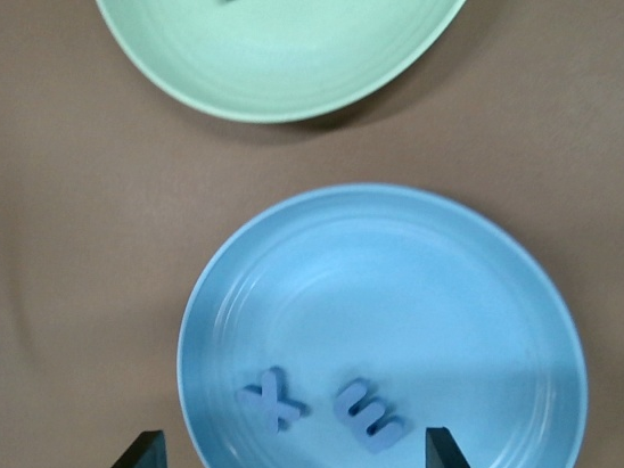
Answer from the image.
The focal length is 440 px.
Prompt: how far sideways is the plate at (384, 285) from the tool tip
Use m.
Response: right 0.041 m

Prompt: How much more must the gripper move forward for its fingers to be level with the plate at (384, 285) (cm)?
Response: 7.0 cm

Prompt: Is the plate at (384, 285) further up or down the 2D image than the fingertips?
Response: up

